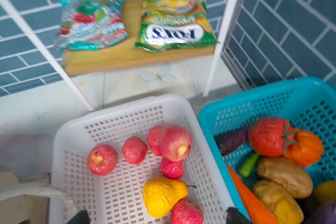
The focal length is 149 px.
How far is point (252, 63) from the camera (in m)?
0.464
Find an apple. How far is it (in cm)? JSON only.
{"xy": [186, 216], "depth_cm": 25.0}
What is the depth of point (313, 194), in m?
0.282
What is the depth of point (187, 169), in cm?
31.6
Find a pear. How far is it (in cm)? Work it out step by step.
Location: (162, 195)
Edge pixels: (146, 207), (177, 179)
Apparent size = sqrt((177 - 146)^2 + (207 - 179)^2) = 42 px
True size ≈ 7.5 cm
Depth = focal length * true size / apparent size = 149 * 7.5 / 42 = 26.6 cm
